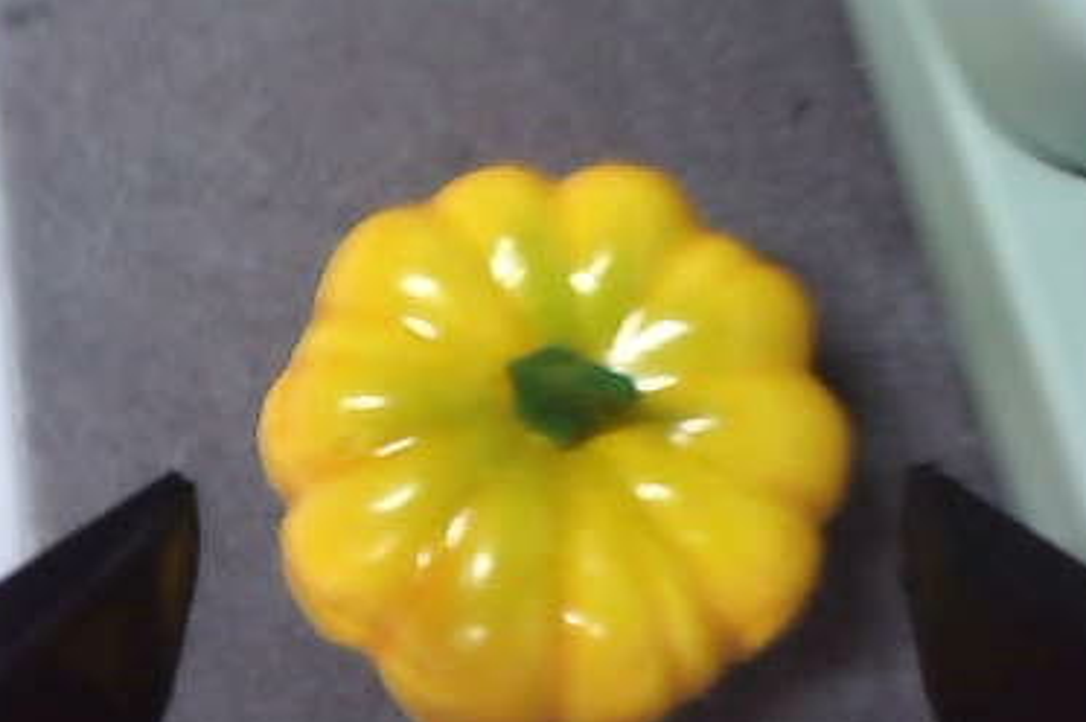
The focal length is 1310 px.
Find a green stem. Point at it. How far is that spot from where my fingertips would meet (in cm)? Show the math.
Where the fingertips would meet: at (557, 514), depth ≈ 12.3 cm
Green stem: at (572, 394), depth ≈ 16.0 cm
Ahead = object depth − fingertip depth = 16.0 − 12.3 = 3.7 cm
Right of the fingertips ≈ 0.2 cm
Down from the fingertips ≈ -0.6 cm
Straight-line distance = √(ahead² + right² + down²) = √(3.7² + 0.2² + (-0.6)²) = 3.8 cm
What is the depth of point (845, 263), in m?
0.225
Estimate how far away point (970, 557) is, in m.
0.103
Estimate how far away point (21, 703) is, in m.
0.089
